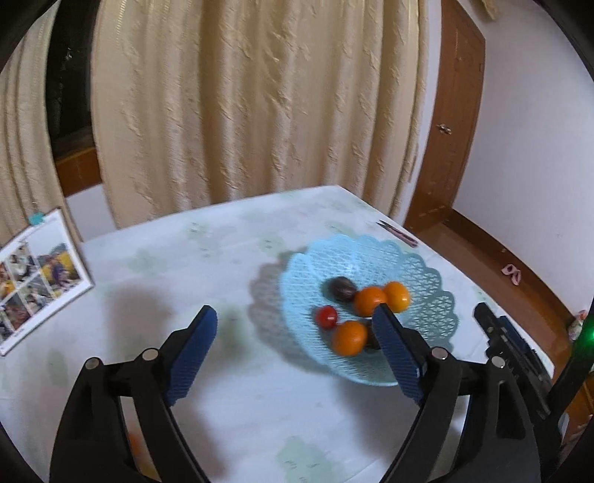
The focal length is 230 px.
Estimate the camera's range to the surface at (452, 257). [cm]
Around 164.7 cm.
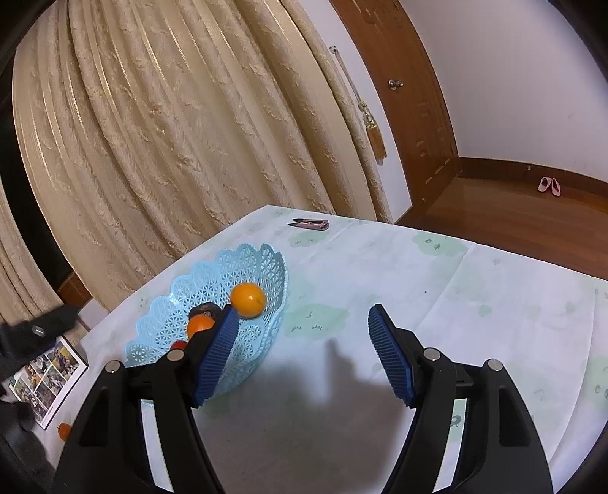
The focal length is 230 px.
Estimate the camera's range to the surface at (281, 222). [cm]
Around 45.6 cm.
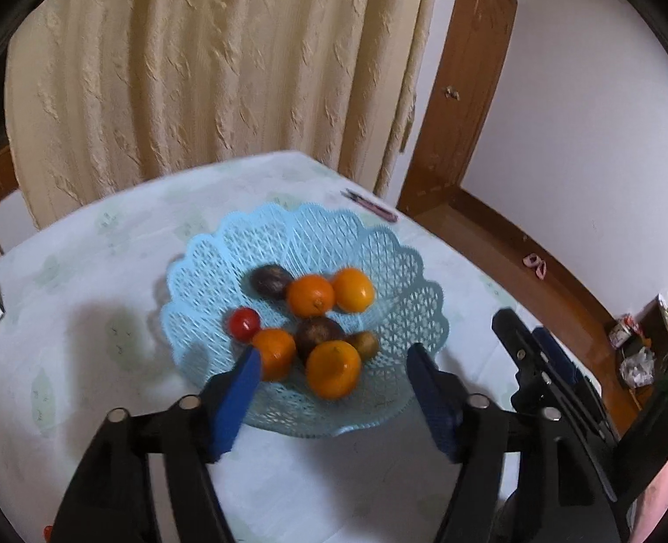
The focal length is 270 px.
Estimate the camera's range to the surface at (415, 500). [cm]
Around 13.3 cm.
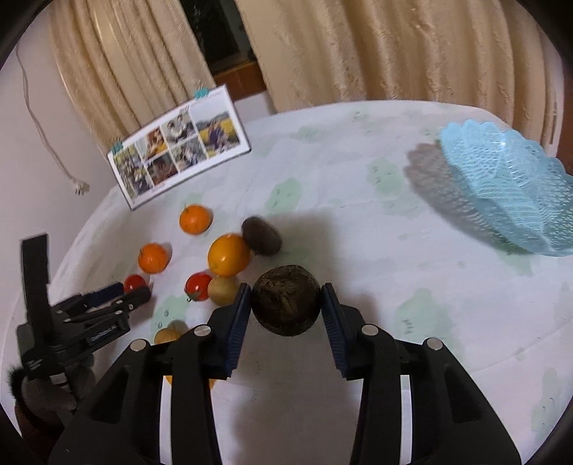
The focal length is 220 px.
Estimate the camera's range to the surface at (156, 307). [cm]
Around 19.8 cm.
